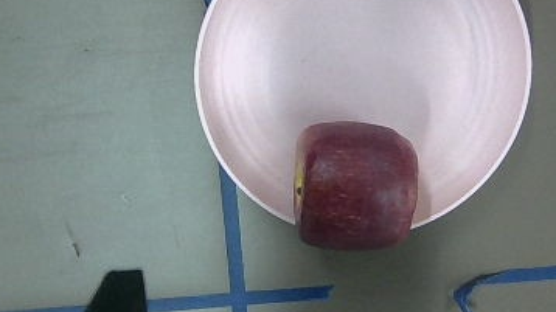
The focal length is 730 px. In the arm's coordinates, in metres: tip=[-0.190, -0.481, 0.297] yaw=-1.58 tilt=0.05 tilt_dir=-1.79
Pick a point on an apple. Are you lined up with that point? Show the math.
Apple: at (354, 168)
Where the gripper would land: (314, 69)
Gap right in the image ≈ 0.018 m
Gap up in the image ≈ -0.042 m
Image right, in the arm's axes = (cos(yaw), sin(yaw)) = (cos(-1.58), sin(-1.58)) = (-0.009, -1.000)
Image up, in the arm's axes = (-sin(yaw), cos(yaw)) = (1.000, -0.009)
Move = gap right × image right + gap up × image up = 0.018 × (-0.009, -1.000) + (-0.042) × (1.000, -0.009) = (-0.042, -0.018) m
Target = tip + move = (-0.190, -0.481) + (-0.042, -0.018) = (-0.232, -0.499) m
Length of the move = √((-0.042)² + (-0.018)²) = 0.046 m
Lined up (within 0.02 m)? 0.046 ≥ 0.02, so no
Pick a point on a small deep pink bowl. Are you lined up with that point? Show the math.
Small deep pink bowl: at (365, 13)
Where the gripper would land: (314, 69)
Gap right in the image ≈ 0.032 m
Gap up in the image ≈ 0.034 m
Image right, in the arm's axes = (cos(yaw), sin(yaw)) = (cos(-1.58), sin(-1.58)) = (-0.009, -1.000)
Image up, in the arm's axes = (-sin(yaw), cos(yaw)) = (1.000, -0.009)
Move = gap right × image right + gap up × image up = 0.032 × (-0.009, -1.000) + 0.034 × (1.000, -0.009) = (0.034, -0.032) m
Target = tip + move = (-0.190, -0.481) + (0.034, -0.032) = (-0.156, -0.513) m
Length of the move = √(0.034² + (-0.032)²) = 0.047 m
Lined up (within 0.02 m)? 0.047 ≥ 0.02, so no
